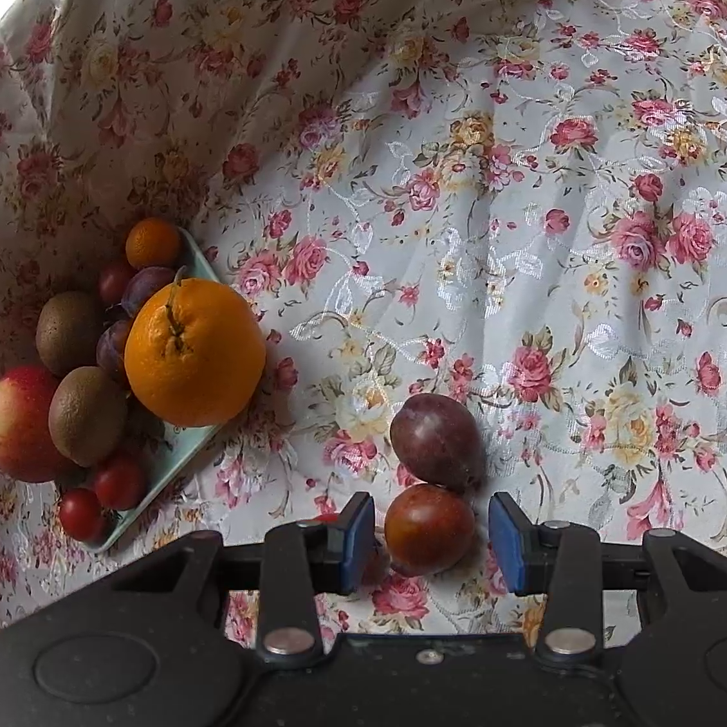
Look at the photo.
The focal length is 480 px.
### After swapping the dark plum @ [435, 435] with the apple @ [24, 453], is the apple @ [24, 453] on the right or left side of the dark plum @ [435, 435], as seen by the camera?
right

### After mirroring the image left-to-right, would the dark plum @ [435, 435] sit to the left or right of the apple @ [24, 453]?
left

